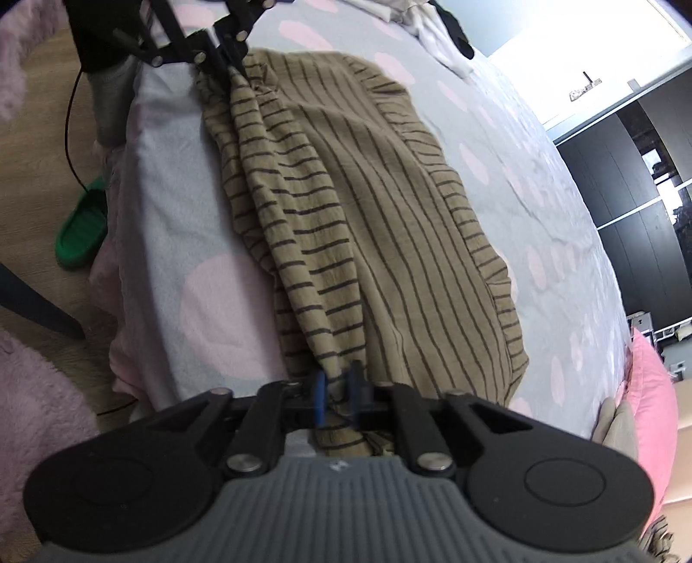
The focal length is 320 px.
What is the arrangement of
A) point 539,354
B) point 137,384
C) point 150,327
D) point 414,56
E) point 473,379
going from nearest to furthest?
point 150,327
point 473,379
point 137,384
point 539,354
point 414,56

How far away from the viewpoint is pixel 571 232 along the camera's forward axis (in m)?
0.71

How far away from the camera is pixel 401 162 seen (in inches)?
8.48

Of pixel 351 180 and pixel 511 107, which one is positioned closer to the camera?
pixel 351 180

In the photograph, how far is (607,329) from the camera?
0.71 meters

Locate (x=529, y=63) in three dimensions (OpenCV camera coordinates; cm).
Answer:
(141.3, -176.8, 171.1)

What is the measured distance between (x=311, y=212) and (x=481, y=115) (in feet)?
1.95

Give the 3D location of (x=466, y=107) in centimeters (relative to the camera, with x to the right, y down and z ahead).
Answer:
(23.2, -35.9, 52.0)

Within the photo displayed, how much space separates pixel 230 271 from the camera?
16.0 cm

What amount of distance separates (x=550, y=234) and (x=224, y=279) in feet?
2.07

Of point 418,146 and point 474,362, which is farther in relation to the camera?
point 418,146

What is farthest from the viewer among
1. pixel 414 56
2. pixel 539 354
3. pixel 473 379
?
pixel 414 56

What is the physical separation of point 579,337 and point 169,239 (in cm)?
65.4

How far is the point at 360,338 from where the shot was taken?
155mm

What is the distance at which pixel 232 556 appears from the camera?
31 millimetres

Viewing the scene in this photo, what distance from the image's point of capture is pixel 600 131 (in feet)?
4.99

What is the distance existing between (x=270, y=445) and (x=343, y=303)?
0.10 m

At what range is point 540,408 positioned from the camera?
0.32 m

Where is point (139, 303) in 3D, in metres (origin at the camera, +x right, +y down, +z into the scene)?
(-0.110, 0.006, 0.146)

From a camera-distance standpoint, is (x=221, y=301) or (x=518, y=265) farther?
(x=518, y=265)

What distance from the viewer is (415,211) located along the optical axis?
206 mm

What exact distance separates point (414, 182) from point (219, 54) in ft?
0.52

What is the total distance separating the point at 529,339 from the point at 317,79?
1.183 feet
